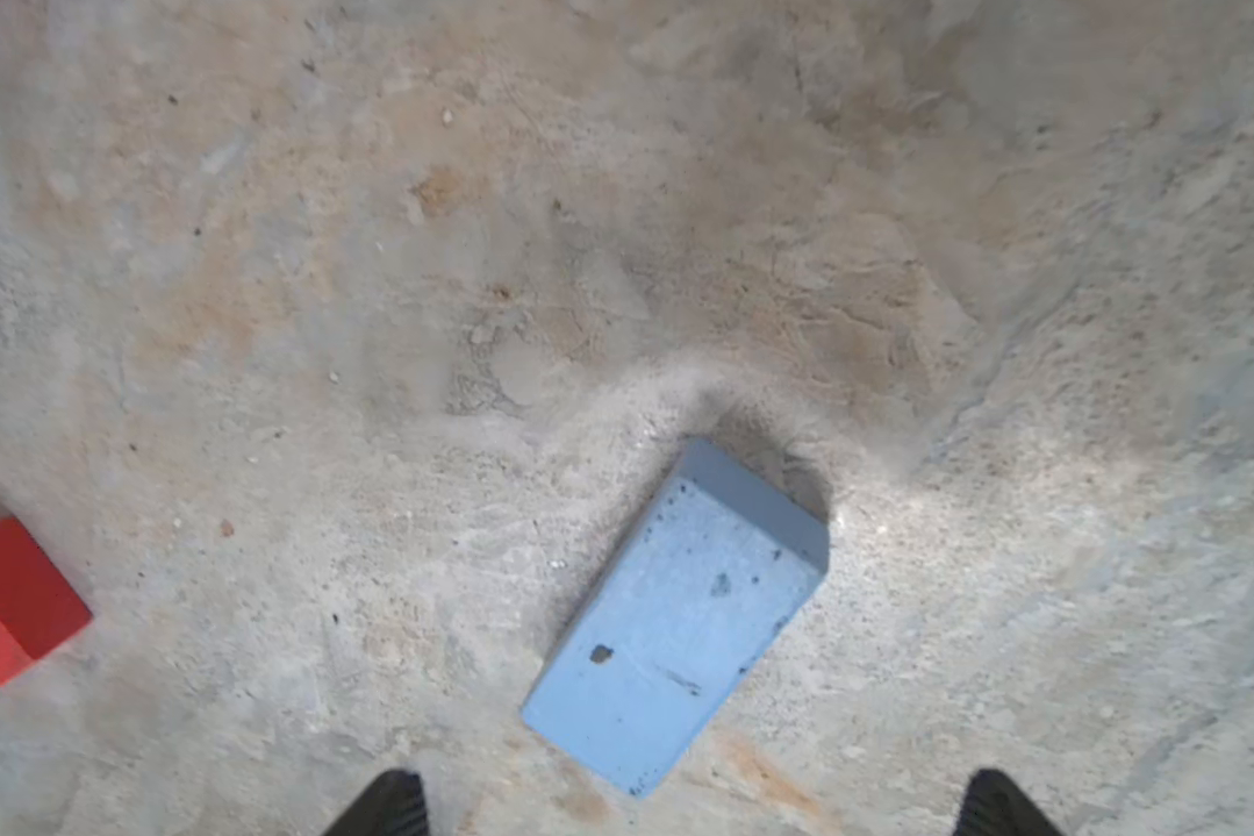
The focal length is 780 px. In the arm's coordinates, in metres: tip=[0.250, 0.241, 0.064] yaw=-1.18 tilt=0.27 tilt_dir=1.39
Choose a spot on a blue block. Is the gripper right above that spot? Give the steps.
Blue block: pixel (714, 573)
Going straight down, the gripper lands at: (743, 605)
Gap right in the image ≈ -0.004 m
Gap up in the image ≈ 0.005 m
Image right, in the arm's axes = (cos(yaw), sin(yaw)) = (cos(-1.18), sin(-1.18)) = (0.381, -0.925)
Image up, in the arm's axes = (-sin(yaw), cos(yaw)) = (0.925, 0.381)
Move = gap right × image right + gap up × image up = -0.004 × (0.381, -0.925) + 0.005 × (0.925, 0.381) = (0.003, 0.006) m
New position = tip + move = (0.250, 0.241) + (0.003, 0.006) = (0.253, 0.247) m
Distance to move = √(0.003² + 0.006²) = 0.007 m
Lined up (within 0.02 m)? 0.007 < 0.02, so yes
